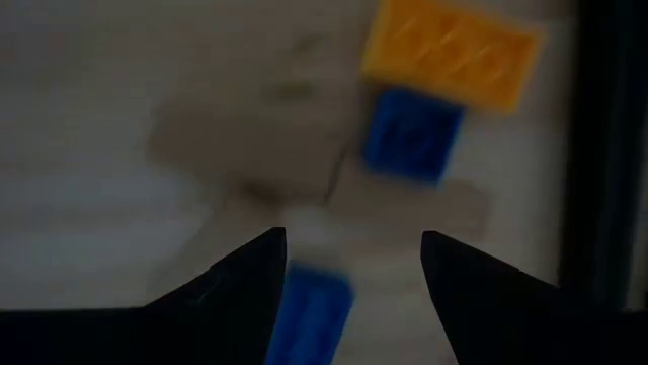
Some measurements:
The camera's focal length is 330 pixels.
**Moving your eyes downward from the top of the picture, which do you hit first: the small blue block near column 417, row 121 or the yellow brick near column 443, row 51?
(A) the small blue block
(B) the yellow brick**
(B) the yellow brick

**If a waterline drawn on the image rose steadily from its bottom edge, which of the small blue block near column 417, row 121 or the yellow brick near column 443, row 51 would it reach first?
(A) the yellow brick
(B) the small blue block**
(B) the small blue block

